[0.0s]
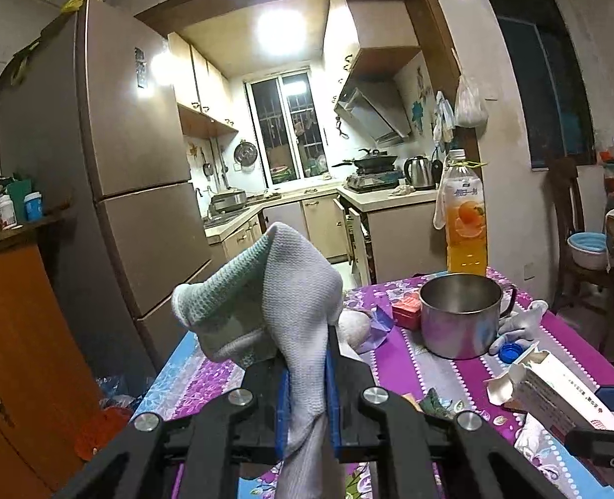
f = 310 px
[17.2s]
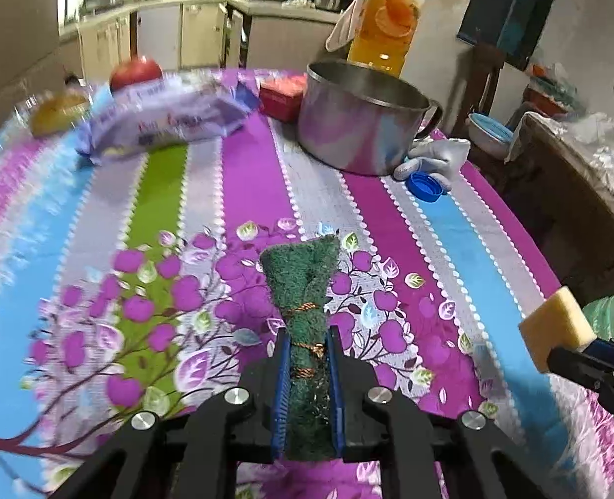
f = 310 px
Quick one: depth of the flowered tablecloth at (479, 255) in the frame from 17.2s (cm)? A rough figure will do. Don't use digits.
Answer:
Twenty-eight centimetres
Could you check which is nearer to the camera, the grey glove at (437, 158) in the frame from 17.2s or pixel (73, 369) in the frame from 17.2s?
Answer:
Pixel (73, 369) in the frame from 17.2s
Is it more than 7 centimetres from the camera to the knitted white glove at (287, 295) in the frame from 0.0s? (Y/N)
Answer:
Y
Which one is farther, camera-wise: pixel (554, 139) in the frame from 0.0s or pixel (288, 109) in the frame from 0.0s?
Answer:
Pixel (288, 109) in the frame from 0.0s
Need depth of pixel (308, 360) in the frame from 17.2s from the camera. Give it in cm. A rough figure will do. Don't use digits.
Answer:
Eleven centimetres
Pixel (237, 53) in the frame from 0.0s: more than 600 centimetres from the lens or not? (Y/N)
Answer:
N
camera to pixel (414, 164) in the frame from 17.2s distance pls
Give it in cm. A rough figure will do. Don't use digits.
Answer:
Thirty-two centimetres
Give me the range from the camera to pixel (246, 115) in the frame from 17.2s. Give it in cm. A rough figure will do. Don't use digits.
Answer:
Thirty-two centimetres
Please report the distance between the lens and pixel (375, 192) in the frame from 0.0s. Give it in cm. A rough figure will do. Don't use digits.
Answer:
Two hundred two centimetres
